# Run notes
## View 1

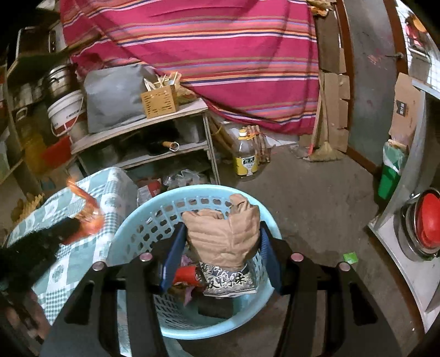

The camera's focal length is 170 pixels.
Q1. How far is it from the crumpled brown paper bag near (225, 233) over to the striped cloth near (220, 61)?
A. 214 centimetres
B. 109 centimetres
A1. B

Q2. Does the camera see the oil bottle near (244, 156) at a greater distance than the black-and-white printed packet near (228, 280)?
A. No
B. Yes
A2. B

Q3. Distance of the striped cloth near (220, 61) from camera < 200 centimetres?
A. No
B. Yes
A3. B

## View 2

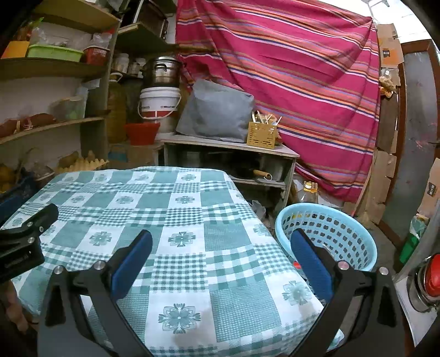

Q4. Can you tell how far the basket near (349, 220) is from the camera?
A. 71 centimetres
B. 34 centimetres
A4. B

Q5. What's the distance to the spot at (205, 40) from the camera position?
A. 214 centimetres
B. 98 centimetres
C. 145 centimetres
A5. B

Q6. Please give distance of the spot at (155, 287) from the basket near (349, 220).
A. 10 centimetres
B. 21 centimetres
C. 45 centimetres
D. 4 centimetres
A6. C

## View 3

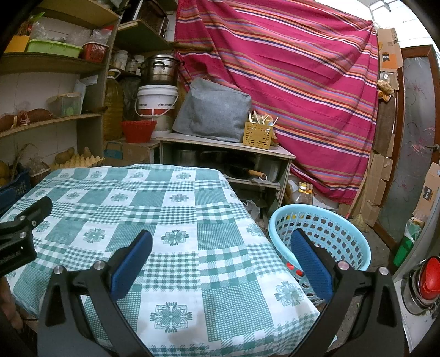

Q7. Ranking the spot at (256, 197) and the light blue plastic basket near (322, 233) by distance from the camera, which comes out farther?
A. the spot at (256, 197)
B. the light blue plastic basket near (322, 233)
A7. A

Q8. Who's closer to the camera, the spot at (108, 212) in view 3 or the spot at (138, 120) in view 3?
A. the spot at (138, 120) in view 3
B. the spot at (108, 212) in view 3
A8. B

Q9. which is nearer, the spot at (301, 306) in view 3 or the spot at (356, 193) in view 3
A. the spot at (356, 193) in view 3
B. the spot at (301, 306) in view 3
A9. B

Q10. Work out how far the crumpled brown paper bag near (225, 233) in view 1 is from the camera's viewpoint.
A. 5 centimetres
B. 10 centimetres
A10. B

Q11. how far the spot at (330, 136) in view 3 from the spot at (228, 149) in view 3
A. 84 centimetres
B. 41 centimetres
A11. A

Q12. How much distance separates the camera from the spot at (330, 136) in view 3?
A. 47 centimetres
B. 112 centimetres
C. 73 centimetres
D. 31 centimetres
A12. B

